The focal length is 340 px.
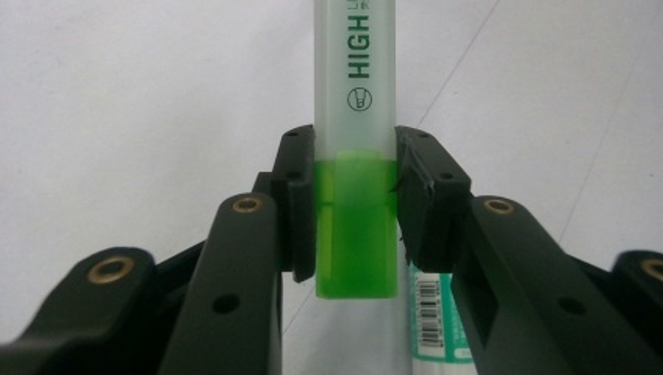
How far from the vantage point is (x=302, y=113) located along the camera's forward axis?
195mm

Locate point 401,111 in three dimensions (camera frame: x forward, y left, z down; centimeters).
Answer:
(19.5, -4.0, -4.4)

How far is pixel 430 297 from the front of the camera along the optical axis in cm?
13.9

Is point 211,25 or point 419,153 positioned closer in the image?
point 419,153

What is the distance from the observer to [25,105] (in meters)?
0.20

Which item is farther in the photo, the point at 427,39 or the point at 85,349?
the point at 427,39

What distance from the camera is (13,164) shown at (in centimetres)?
18.4

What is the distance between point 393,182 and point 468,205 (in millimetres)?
22

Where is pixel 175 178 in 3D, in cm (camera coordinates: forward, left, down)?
(18.1, 8.3, -0.5)

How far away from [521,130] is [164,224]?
20.0cm

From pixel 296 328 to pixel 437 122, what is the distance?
0.13m

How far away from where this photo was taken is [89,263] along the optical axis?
0.06m

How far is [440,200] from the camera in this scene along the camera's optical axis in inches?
3.15

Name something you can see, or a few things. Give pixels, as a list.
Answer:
- green highlighter [354,157]

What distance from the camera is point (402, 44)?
0.21 metres

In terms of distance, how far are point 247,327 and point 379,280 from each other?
0.05 m

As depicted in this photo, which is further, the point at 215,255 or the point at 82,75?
the point at 82,75

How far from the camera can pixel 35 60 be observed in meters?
0.21
